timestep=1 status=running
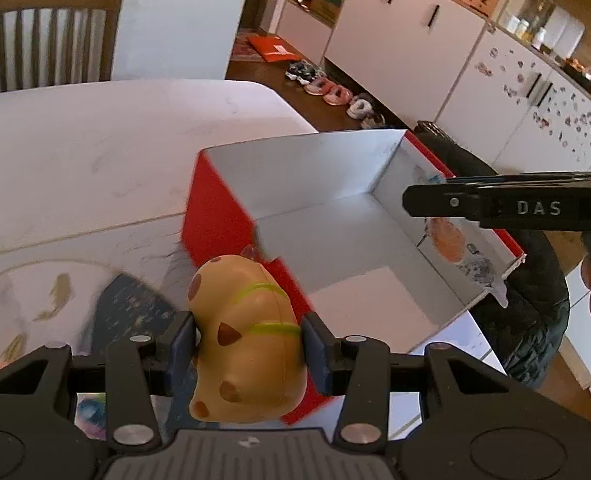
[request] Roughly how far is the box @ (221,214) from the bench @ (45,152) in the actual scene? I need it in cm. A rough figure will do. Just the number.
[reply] 27
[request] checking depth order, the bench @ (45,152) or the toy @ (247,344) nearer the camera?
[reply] toy
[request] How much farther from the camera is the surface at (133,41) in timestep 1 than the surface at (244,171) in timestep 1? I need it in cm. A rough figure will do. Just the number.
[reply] 71
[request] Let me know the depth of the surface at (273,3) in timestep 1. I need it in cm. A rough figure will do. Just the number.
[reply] 273
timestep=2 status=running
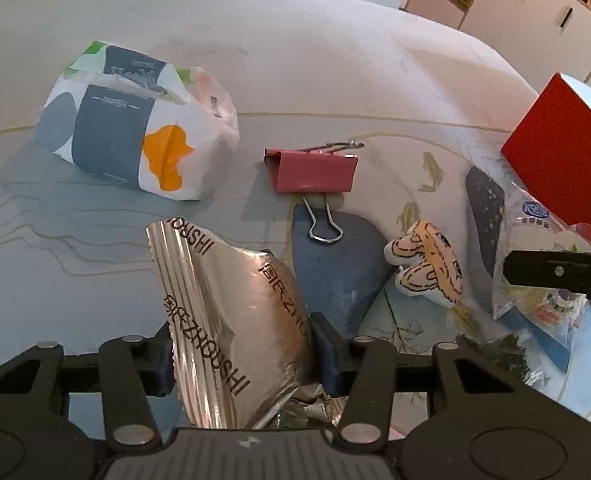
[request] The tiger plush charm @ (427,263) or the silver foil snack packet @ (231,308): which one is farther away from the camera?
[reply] tiger plush charm
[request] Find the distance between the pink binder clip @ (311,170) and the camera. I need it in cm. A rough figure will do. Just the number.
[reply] 23
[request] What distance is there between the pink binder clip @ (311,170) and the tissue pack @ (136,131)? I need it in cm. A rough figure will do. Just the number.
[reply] 10
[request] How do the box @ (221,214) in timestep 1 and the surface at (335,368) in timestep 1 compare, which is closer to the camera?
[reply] surface at (335,368) in timestep 1
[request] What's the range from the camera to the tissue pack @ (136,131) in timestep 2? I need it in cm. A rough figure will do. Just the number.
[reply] 18
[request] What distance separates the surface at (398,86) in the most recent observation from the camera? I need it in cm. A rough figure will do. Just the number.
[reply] 37
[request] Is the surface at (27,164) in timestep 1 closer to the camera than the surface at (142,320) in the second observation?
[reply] no
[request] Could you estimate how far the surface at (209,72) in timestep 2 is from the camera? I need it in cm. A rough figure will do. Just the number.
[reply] 29
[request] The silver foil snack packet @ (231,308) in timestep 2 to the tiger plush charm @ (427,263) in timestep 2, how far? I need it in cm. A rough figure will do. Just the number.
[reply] 12
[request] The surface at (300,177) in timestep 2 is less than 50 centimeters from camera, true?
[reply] yes
